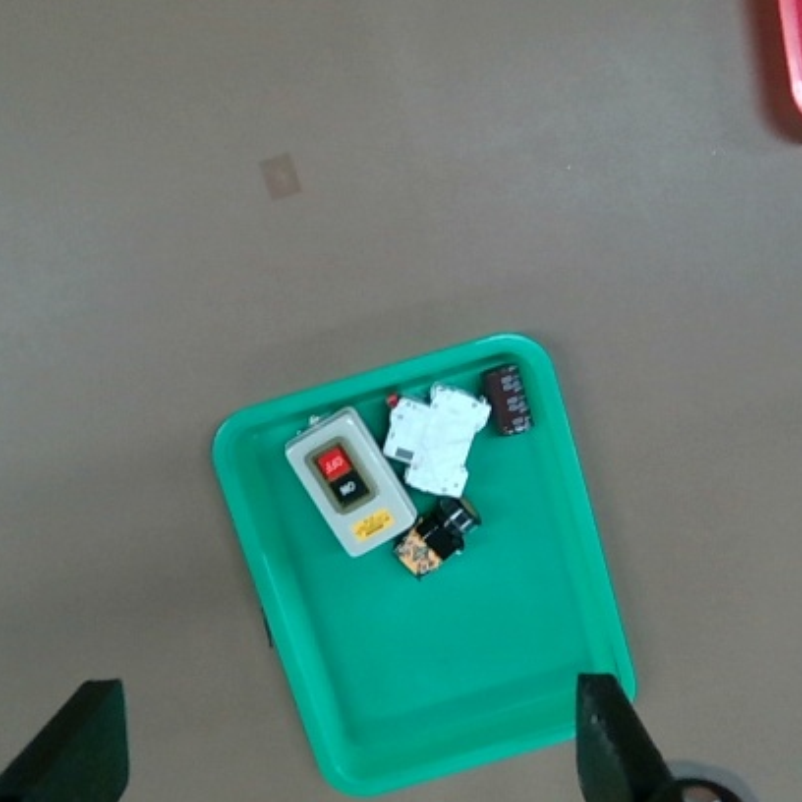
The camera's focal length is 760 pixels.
[request] Before the grasp: does the green tray at <443, 675> fit within a 20 in grip aperture? (Y/N)
[reply] Y
[request] distance from camera to the green tray at <443, 675>? (Unit: inches)
[reply] 24.8
